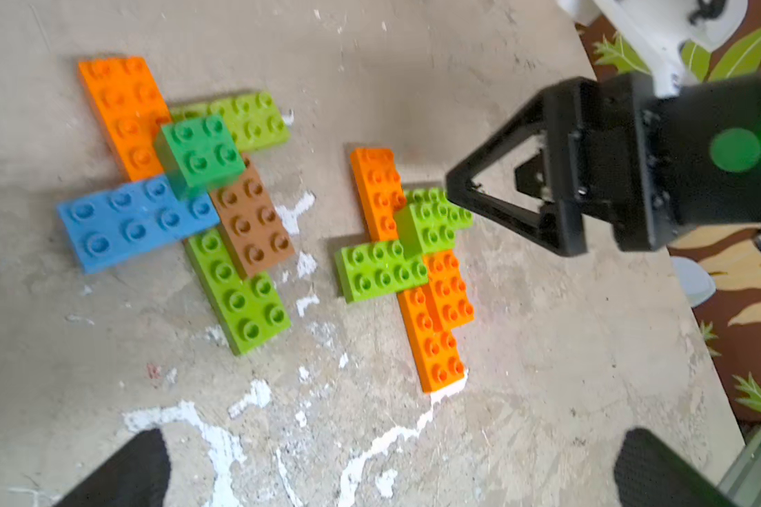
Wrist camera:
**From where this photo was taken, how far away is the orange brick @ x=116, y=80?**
9.4 inches

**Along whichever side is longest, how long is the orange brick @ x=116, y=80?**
2.5 inches

